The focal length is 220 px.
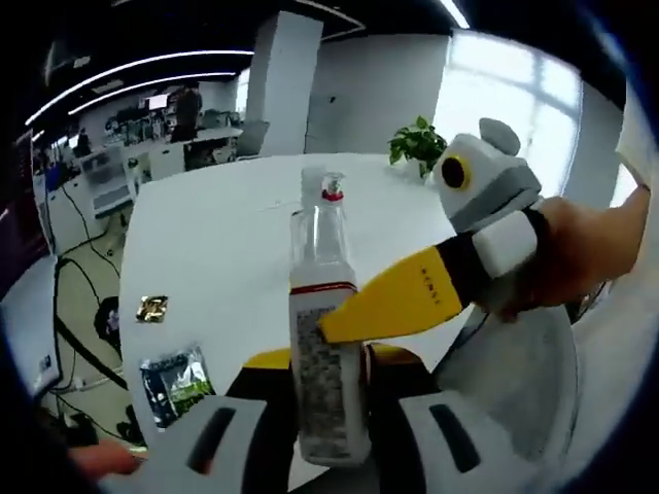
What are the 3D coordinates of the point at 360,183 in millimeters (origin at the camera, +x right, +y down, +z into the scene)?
(121, -279, 919)

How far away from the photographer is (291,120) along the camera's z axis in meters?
2.603

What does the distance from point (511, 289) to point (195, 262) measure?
48.9 cm

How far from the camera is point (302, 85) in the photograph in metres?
2.346

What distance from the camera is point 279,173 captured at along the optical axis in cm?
90.5

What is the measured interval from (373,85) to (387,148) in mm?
981

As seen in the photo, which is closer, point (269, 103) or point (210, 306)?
point (210, 306)

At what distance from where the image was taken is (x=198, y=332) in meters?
0.270

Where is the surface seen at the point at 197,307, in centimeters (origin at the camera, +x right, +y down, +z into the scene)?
(-23.1, 10.2, 30.7)

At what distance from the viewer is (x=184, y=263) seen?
380 millimetres

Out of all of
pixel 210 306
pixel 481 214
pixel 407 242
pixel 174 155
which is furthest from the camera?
pixel 174 155

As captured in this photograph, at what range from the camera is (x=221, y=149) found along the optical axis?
228.8 cm

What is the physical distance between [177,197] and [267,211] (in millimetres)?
379

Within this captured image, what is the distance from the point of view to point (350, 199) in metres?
0.754

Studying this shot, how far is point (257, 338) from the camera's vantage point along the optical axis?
11.35 inches

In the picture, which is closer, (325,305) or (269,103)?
(325,305)

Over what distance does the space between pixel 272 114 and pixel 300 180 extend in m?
2.213
